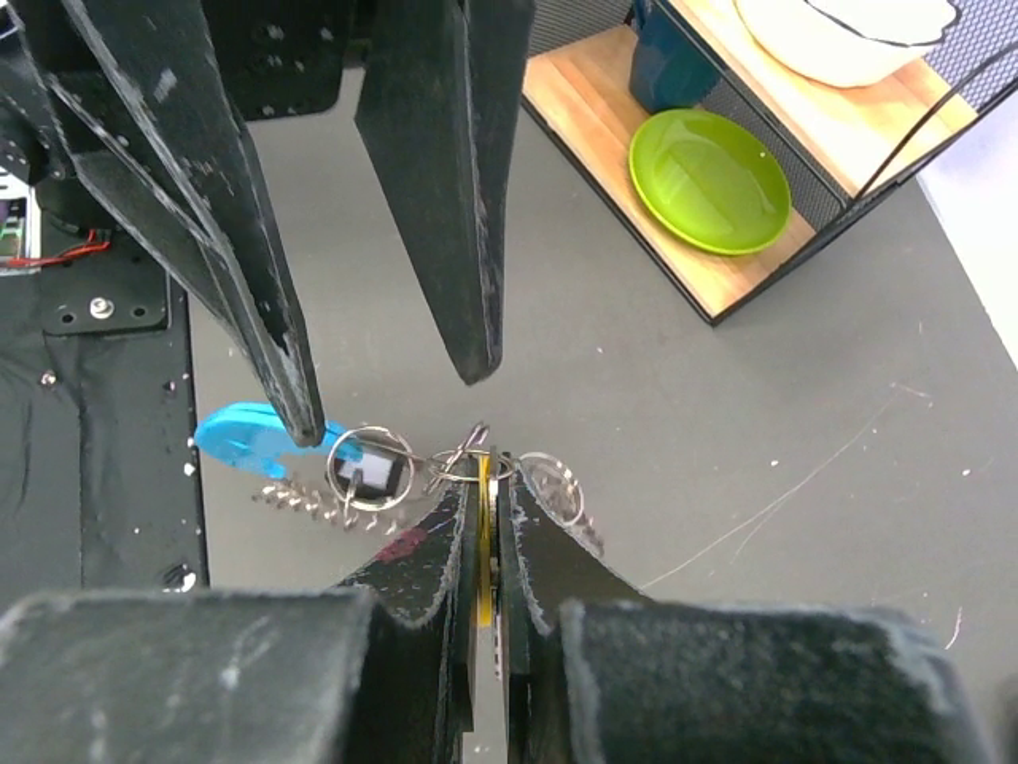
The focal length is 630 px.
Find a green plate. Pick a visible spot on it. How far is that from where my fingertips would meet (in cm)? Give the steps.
Where the fingertips would meet: at (493, 472), depth ≈ 14.9 cm
Green plate: at (708, 179), depth ≈ 53.3 cm
Forward = object depth - fingertip depth = 53.3 - 14.9 = 38.4 cm
Right of the fingertips ≈ 17.5 cm
Down from the fingertips ≈ -19.9 cm
Straight-line distance = √(forward² + right² + down²) = √(38.4² + 17.5² + (-19.9)²) = 46.7 cm
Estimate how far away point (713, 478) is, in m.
0.462
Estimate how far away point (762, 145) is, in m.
0.552
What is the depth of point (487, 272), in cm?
12.8
